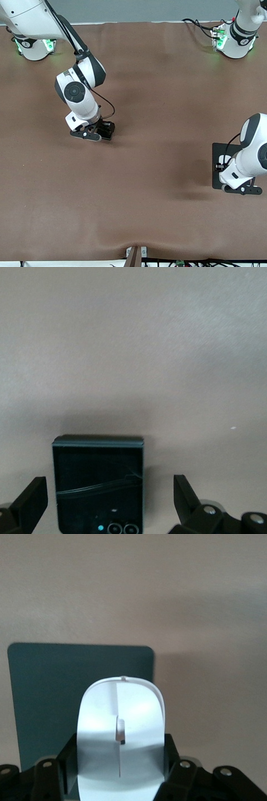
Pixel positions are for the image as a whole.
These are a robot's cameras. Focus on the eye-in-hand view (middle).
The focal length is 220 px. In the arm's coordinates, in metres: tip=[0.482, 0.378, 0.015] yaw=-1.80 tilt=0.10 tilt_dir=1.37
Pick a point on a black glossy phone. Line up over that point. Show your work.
Black glossy phone: at (98, 481)
Where the gripper would land: (110, 479)
Error right in the picture: about -0.010 m
Error up in the picture: about -0.002 m
Picture right, in the arm's axes = (cos(yaw), sin(yaw)) = (cos(-1.80), sin(-1.80)) = (-0.227, -0.974)
Picture up, in the arm's axes = (-sin(yaw), cos(yaw)) = (0.974, -0.227)
Move = error right * picture right + error up * picture up = -0.010 * (-0.227, -0.974) + (-0.002) * (0.974, -0.227) = (0.000, 0.010) m
New position = tip + move = (0.482, 0.378) + (0.000, 0.010) = (0.482, 0.388) m
Distance to move = sqrt(0.000^2 + 0.010^2) = 0.010 m
Lined up to begin with (within 0.02 m)? 0.010 < 0.02, so yes
